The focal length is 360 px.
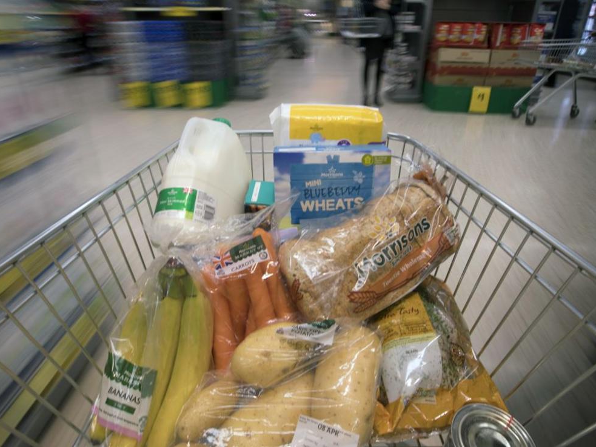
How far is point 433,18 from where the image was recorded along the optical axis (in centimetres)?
392

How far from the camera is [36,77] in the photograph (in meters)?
0.88

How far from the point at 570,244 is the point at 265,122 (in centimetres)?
224

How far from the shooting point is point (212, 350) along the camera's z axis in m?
0.63

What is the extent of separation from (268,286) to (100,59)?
21.0 feet

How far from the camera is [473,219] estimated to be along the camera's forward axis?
70 centimetres

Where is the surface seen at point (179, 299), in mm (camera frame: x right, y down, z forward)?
(-200, 128, 617)

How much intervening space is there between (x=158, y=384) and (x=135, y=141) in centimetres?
237

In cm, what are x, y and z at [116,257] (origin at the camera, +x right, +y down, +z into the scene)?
(-59, 11, 120)

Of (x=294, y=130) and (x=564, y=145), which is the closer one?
(x=294, y=130)

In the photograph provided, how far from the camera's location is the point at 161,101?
357cm

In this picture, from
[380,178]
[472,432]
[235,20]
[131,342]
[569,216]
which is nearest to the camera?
[472,432]

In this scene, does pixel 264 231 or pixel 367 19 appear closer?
pixel 264 231

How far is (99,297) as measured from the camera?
3.07 feet

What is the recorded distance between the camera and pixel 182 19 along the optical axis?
3499mm

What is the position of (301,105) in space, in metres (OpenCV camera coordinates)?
(0.01, -0.32, 0.97)

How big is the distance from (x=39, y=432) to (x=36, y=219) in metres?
0.46

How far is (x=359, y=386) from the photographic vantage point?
0.51 metres

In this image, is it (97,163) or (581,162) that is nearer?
(97,163)

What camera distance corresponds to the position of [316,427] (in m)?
0.48

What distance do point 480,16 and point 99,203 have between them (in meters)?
4.50

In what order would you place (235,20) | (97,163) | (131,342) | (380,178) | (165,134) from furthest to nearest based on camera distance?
(235,20) > (165,134) > (97,163) > (380,178) > (131,342)

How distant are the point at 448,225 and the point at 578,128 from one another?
10.7ft
